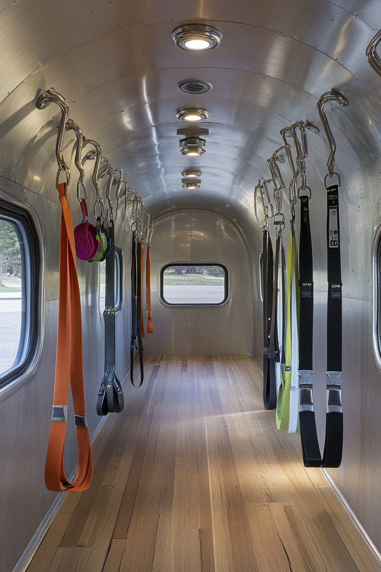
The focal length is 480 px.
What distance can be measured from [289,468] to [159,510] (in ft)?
3.71

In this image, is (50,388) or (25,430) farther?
(50,388)

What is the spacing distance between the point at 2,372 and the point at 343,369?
207 cm

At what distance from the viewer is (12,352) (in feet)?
8.54

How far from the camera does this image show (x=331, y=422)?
242cm

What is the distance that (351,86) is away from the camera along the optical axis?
2.18 meters

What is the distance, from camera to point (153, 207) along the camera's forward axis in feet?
24.4

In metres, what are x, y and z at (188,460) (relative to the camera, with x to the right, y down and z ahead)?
(-0.02, 1.39, 3.84)

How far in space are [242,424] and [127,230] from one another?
3108 mm

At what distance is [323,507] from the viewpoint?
3029mm

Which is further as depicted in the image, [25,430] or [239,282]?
[239,282]

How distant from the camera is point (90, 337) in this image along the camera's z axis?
427 centimetres

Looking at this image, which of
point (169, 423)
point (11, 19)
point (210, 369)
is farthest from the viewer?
point (210, 369)

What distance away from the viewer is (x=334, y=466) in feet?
8.13

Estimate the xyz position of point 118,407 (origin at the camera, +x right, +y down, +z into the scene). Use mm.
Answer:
(-506, 849, 3383)

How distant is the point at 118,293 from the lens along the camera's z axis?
6395 millimetres

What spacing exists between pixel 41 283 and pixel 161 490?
1.64 m

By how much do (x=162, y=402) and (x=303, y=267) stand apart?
333 cm

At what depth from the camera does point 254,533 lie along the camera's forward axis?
2.76m

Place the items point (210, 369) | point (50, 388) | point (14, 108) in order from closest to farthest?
1. point (14, 108)
2. point (50, 388)
3. point (210, 369)

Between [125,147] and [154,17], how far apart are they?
1989 millimetres

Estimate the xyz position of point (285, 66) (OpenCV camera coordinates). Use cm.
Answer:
(45, -105, 230)

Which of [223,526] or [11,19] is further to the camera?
[223,526]
